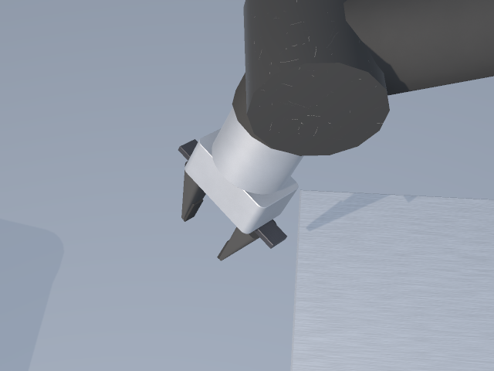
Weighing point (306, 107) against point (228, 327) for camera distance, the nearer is point (306, 107).
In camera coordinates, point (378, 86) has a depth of 0.68 m.
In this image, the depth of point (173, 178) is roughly 1.99 m.
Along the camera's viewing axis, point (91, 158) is 2.03 m out.
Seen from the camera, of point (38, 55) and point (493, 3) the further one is point (38, 55).
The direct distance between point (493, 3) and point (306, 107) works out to 0.15 m.
